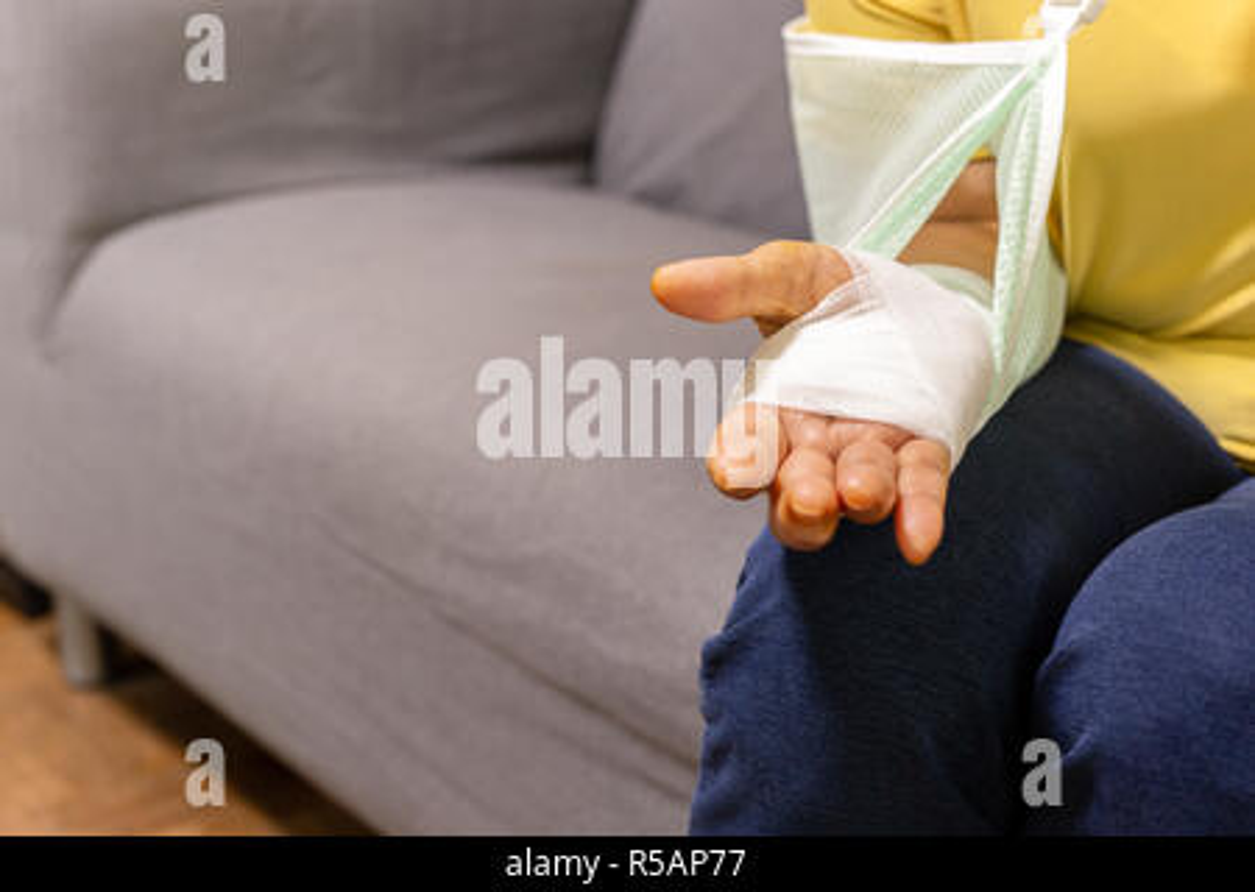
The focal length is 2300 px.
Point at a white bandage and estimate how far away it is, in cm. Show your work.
Pixel: (885, 352)
Edges: (748, 366), (988, 344)
Size in pixels = √((988 − 748)² + (366 − 344)²) = 241 px
Actual size ≈ 11.0 cm
Distance = focal length × actual size ÷ size in pixels = 2300 × 11.0 ÷ 241 = 105.0 cm
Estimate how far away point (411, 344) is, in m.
1.52
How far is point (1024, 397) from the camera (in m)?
1.20
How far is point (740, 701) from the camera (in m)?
1.07
